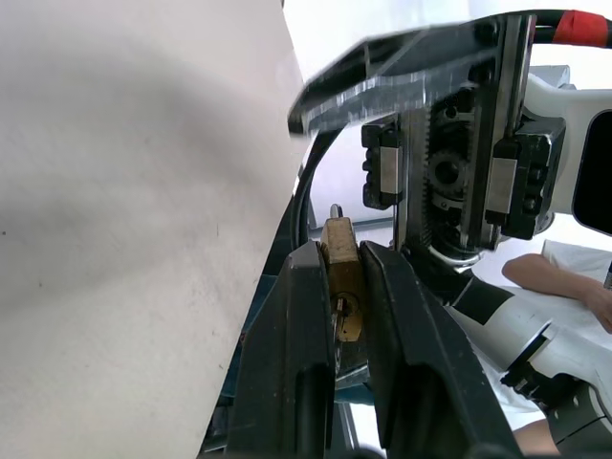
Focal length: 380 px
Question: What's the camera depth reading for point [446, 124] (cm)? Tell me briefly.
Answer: I'd say 13 centimetres.

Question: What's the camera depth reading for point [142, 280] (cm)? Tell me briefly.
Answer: I'd say 20 centimetres.

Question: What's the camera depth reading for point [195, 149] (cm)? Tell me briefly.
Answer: I'd say 27 centimetres.

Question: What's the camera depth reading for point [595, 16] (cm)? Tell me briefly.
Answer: I'd say 11 centimetres.

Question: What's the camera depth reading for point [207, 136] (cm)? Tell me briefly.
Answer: I'd say 29 centimetres.

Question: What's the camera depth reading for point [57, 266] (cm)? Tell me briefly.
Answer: I'd say 16 centimetres.

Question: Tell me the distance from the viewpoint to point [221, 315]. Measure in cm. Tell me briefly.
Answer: Somewhere near 27 centimetres.

